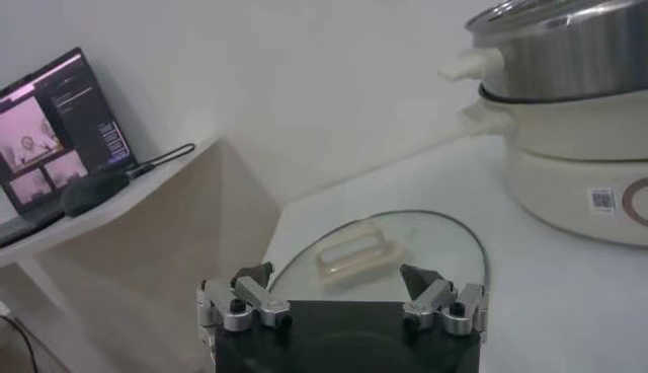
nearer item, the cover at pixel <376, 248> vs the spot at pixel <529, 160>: spot at pixel <529, 160>
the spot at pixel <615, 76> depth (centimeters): 23.6
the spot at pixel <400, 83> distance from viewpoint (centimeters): 62.6
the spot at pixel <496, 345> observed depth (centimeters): 27.3
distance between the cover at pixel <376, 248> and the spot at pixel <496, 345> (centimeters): 15.2
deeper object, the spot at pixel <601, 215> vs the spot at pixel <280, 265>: spot at pixel <280, 265>
